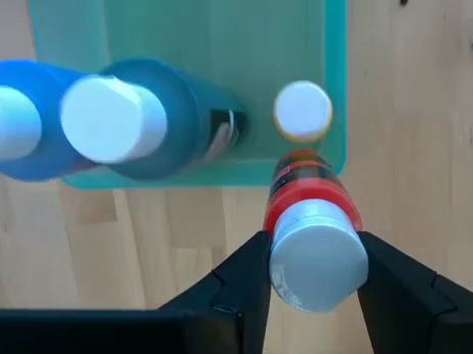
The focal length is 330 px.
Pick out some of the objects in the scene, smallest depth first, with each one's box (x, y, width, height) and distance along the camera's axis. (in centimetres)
blue paint bottle: [61, 58, 185, 123], 10.6 cm
yellow paint bottle: [274, 81, 58, 62], 16.3 cm
teal plastic bin: [29, 0, 317, 189], 25.3 cm

